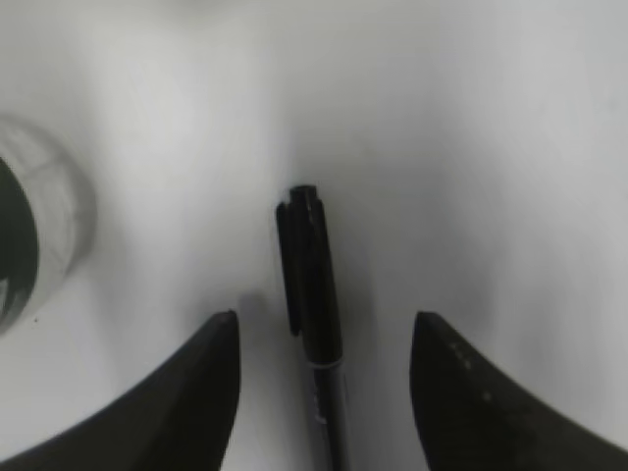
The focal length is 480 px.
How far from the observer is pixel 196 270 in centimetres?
13.9

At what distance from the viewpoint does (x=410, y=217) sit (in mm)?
137

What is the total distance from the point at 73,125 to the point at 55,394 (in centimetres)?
8.1

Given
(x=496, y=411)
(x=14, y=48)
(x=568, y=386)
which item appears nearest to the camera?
(x=496, y=411)

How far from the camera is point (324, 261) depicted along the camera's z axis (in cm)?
13.2

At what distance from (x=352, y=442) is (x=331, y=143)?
93mm

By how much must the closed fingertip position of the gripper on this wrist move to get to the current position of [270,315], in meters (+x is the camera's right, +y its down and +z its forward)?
(-0.016, -0.007, 0.023)

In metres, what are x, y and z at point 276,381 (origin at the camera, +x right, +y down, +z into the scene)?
(-0.012, 0.050, 0.147)

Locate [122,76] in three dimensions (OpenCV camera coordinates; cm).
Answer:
(-5.0, -3.7, 12.7)

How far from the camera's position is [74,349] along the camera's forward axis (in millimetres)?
143

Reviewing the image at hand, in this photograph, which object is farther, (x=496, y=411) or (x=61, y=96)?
(x=61, y=96)

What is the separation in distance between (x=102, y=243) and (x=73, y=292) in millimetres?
17

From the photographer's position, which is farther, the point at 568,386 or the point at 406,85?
the point at 568,386

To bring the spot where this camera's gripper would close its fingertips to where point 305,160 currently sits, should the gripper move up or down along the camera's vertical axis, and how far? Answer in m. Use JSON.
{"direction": "up", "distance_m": 0.051}

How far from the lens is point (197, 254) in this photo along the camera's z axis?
13.8 cm

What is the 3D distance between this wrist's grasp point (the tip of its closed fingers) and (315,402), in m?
0.028

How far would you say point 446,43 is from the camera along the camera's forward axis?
0.415 feet

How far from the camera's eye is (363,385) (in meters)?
0.148

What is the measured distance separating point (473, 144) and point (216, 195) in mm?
72

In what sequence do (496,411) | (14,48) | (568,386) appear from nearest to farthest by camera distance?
(496,411)
(14,48)
(568,386)

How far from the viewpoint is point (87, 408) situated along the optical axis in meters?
0.148

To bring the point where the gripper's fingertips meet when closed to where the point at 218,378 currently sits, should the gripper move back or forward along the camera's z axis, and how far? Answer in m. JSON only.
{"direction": "back", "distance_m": 0.022}

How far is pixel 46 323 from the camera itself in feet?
0.463

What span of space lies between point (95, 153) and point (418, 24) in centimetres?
9.2

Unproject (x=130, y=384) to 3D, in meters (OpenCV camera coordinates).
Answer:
(-0.055, 0.050, 0.146)

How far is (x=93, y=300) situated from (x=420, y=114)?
106mm

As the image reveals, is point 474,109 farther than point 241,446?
No
